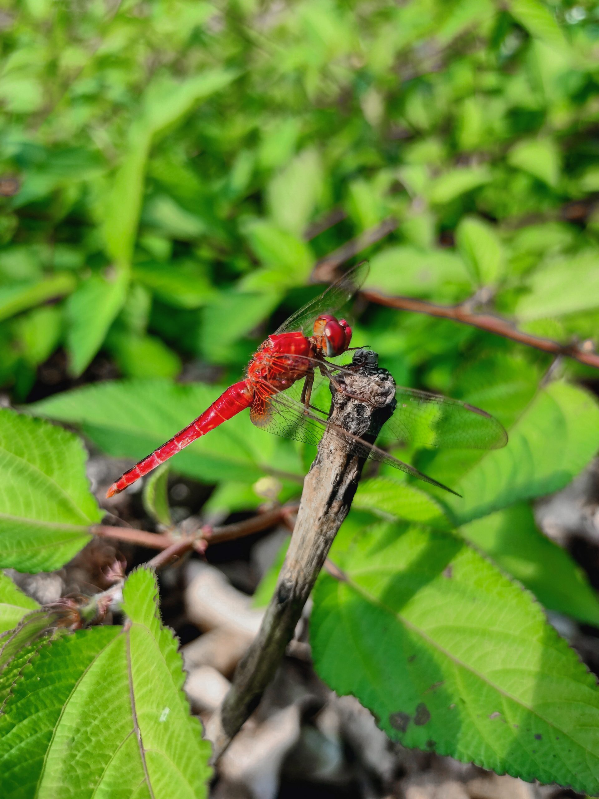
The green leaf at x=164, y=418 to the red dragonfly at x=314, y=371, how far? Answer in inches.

approx. 1.4 in

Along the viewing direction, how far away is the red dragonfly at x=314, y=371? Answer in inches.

approx. 4.5 in

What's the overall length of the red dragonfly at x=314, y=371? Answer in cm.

approx. 6.4 cm

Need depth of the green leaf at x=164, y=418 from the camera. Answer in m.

approx. 0.132 m

